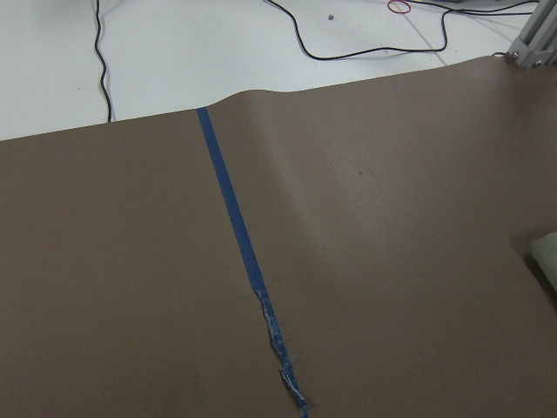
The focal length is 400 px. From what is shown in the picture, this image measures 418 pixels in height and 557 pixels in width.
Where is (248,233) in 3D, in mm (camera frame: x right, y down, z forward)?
(-25, 18, 326)

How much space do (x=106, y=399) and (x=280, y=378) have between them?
0.11m

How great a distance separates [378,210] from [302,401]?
166 mm

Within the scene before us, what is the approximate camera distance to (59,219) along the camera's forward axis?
0.32 metres

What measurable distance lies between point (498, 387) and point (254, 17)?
621mm

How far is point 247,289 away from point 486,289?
0.18m

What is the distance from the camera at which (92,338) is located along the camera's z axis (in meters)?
0.27

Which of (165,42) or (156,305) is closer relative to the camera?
(156,305)

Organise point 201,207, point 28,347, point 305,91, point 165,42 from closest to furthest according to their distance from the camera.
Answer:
1. point 28,347
2. point 201,207
3. point 305,91
4. point 165,42

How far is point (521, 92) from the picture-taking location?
1.469ft

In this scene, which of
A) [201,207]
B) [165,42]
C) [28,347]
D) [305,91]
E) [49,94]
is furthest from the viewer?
[165,42]

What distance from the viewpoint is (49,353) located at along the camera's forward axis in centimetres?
26.7

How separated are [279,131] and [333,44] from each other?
13.05 inches

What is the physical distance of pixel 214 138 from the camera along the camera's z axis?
0.38m

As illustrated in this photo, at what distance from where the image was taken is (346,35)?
0.66 metres

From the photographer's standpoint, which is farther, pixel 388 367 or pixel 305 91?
pixel 305 91

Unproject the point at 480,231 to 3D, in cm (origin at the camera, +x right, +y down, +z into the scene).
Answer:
(17.1, 1.7, 34.3)

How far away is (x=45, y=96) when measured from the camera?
20.97 inches

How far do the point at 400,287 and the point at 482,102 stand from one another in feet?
0.82

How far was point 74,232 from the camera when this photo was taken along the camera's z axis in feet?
1.04

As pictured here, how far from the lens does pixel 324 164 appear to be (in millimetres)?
371

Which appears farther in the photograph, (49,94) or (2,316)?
(49,94)

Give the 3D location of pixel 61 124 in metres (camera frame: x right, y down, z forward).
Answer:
(-0.273, -0.109, 0.508)
